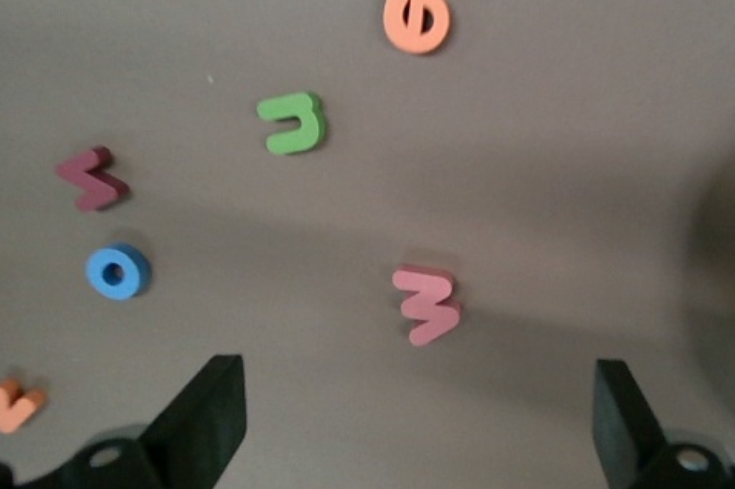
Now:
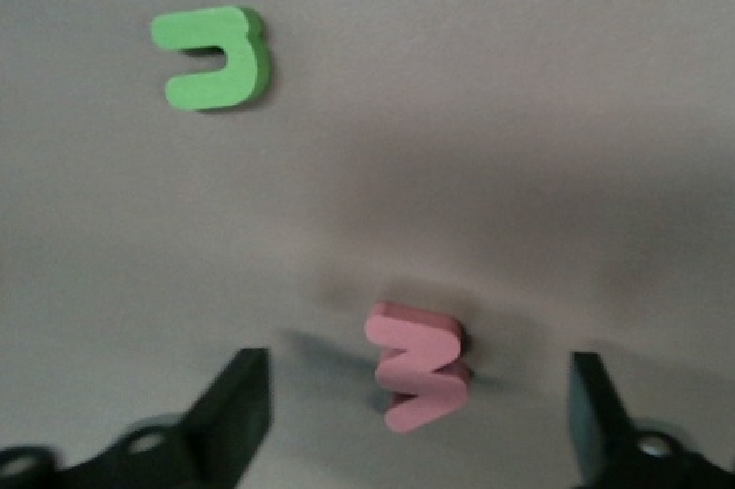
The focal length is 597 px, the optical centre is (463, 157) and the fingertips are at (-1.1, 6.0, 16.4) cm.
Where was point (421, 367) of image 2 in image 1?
[429, 302]
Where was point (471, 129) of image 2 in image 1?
[447, 154]
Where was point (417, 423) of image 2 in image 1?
[429, 339]
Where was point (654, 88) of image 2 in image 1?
[553, 121]
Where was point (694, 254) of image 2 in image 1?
[591, 220]
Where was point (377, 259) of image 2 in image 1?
[397, 235]
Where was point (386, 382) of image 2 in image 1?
[408, 313]
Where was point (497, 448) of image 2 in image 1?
[482, 354]
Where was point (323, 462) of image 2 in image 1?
[373, 370]
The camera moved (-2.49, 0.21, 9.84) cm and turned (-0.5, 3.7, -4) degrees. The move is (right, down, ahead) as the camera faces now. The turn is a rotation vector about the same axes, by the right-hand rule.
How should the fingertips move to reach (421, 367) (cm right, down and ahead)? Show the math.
Same point in image 1: (429, 302)
Lens distortion: small
With the camera's turn undone = (429, 302) rotated by (0.5, -3.7, 4) degrees = (380, 293)
Parallax in y = 293 − 367 = -74 px
Pixels from centre = 293 − 157 = 136 px
Depth = (focal length × move down − pixels from centre × move ahead) / parallax = (597 × 0.21 − 136 × 9.84) / (-74) = (125.37 − 1338.24) / (-74) = -1212.87 / (-74) = 16.4 cm
Right of the camera = (x − centre x) × depth / focal length = (421 − 463) × 16.4 / 597 = -1.2 cm
Down from the camera = (y − centre y) × depth / focal length = (367 − 157) × 16.4 / 597 = 5.8 cm
From the fingertips = (right, down, depth) − fingertips = (-1.2, 5.8, 16.4) − (-1.1, 6.0, 16.4) = (-0.1, -0.2, 0.0) cm
Is that point where the fingertips would close? yes
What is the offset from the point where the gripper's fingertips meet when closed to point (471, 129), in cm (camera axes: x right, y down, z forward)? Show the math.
Same point in image 1: (447, 154)
Lens distortion: small
With the camera's turn undone = (447, 154) rotated by (0.5, -3.7, 4) degrees = (409, 146)
Parallax in x = 409 − 471 = -62 px
Pixels from centre = 409 − 463 = -54 px
Depth = (focal length × move right − pixels from centre × move ahead) / parallax = (597 × (-2.49) − (-54) × 9.84) / (-62) = (-1486.53 − (-531.36)) / (-62) = -955.17 / (-62) = 15.4 cm
Right of the camera = (x − centre x) × depth / focal length = (471 − 463) × 15.4 / 597 = 0.2 cm
Down from the camera = (y − centre y) × depth / focal length = (129 − 157) × 15.4 / 597 = -0.7 cm
From the fingertips = (right, down, depth) − fingertips = (0.2, -0.7, 15.4) − (-1.1, 6.0, 16.4) = (1.3, -6.7, -1.0) cm
Is that point where the fingertips would close? no
